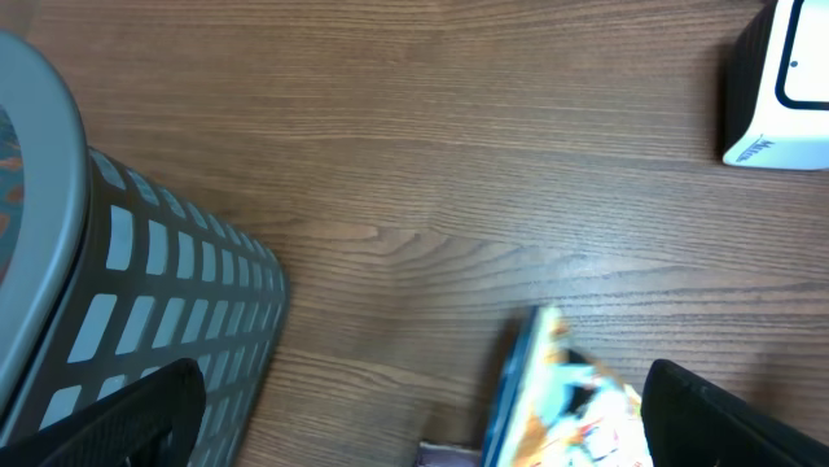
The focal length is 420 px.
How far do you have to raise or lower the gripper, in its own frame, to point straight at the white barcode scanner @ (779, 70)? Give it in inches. 1.8 inches up.
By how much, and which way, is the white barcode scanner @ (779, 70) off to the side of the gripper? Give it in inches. 10.2 inches right.
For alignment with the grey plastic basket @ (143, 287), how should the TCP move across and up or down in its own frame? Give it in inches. 4.7 inches left, 1.2 inches down.
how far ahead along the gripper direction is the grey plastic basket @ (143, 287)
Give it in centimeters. Approx. 8.4 centimeters.
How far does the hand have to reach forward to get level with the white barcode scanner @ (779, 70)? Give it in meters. Approx. 0.249 meters.
